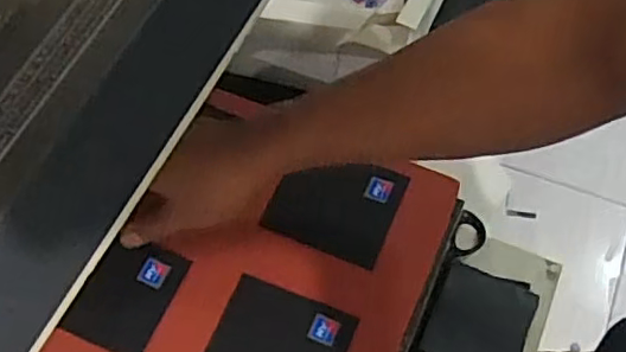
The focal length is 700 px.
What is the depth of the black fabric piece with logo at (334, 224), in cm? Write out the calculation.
Edges: (279, 185), (390, 229)
Real size ≈ 9.8 cm
Size in pixels = √((390 − 279)² + (229 − 185)²) = 119 px
Depth = focal length × real size ÷ size in pixels = 700 × 9.8 ÷ 119 = 57.6 cm
